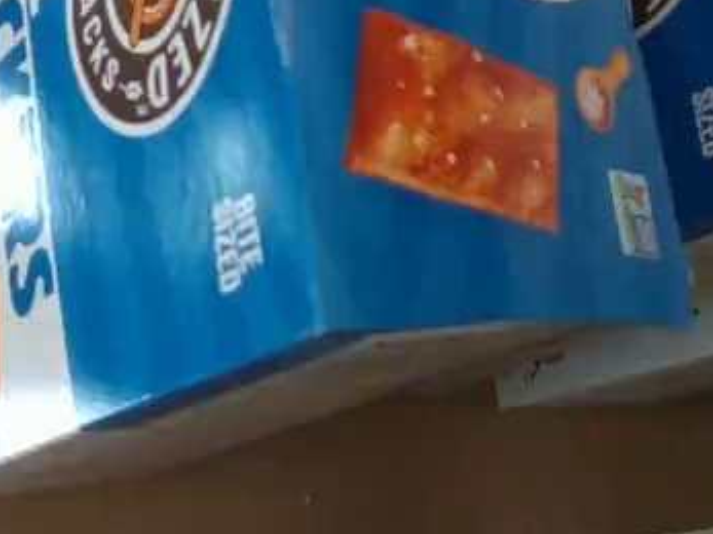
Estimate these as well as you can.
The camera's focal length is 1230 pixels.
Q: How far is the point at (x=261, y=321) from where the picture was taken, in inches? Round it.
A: 7 in
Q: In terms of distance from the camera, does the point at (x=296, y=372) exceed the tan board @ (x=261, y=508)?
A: No
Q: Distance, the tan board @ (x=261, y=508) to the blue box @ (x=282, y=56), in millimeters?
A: 242 mm
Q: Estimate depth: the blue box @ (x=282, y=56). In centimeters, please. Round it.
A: 17 cm
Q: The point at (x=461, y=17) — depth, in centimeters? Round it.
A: 18 cm
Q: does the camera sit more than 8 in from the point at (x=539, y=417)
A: Yes
